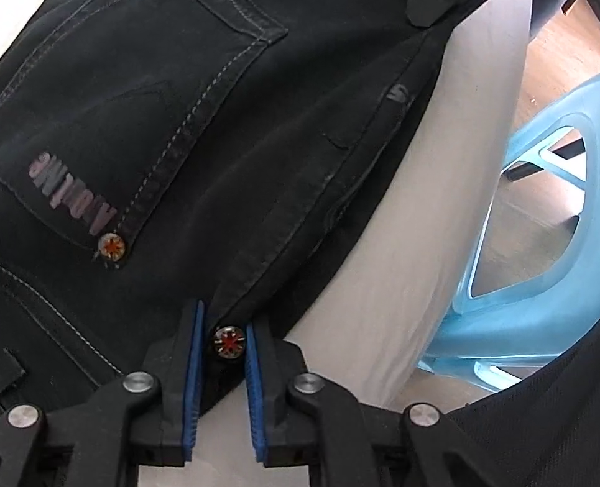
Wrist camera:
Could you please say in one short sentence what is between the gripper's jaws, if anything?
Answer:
Part of a dark denim garment with a round metal stud is between the jaws.
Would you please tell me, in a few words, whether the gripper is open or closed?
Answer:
Partly open
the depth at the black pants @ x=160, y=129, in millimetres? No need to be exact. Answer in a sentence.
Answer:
The camera sees the black pants @ x=160, y=129 at a depth of 127mm.
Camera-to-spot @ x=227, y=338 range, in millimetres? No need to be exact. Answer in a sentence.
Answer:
The estimated depth of the spot @ x=227, y=338 from the camera is 119mm.
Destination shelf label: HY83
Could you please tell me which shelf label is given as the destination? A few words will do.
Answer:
HY83
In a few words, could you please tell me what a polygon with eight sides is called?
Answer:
An octagon
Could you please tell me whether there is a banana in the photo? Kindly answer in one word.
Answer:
No
